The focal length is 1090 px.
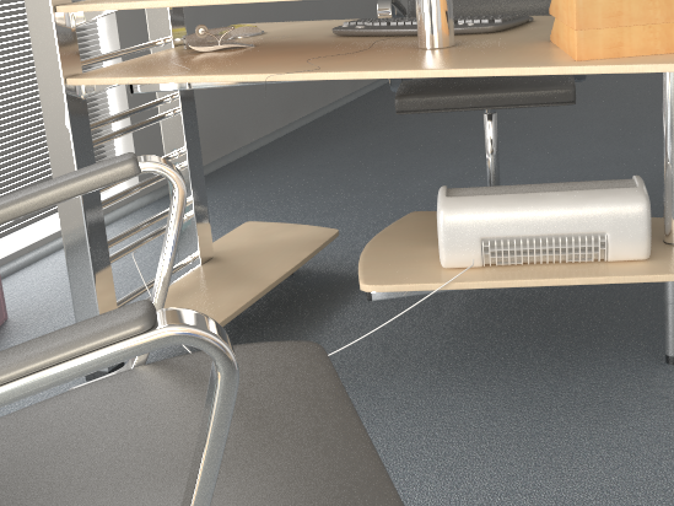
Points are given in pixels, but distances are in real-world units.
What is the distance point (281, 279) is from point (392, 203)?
1.17m

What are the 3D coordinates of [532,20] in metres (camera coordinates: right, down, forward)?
(0.48, -0.57, 2.62)

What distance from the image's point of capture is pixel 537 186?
2.31m

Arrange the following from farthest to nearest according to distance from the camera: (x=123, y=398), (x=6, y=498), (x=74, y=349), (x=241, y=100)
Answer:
(x=241, y=100), (x=123, y=398), (x=6, y=498), (x=74, y=349)

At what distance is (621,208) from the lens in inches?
86.9

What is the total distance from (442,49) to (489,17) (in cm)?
33

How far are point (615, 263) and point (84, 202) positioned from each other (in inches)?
46.6

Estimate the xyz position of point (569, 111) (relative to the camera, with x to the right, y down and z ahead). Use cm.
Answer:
(112, -68, 522)

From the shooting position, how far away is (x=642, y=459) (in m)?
2.05

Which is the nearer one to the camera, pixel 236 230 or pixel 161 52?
pixel 161 52

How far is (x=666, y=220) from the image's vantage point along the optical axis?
2333 mm

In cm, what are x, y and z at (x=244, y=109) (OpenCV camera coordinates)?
(-42, -65, 495)

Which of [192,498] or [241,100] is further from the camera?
[241,100]

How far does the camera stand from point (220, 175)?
458 cm

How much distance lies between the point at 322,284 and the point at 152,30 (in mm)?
869

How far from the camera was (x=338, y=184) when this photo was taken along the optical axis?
424cm

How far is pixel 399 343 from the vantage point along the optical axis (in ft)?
8.80

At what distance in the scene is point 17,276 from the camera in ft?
11.4

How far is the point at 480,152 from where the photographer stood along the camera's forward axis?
4.55 metres

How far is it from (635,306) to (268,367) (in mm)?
1746

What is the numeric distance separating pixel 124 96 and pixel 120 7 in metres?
1.87

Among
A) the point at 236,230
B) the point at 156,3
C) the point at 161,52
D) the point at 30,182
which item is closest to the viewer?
the point at 156,3

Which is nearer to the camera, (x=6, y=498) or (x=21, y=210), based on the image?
(x=6, y=498)
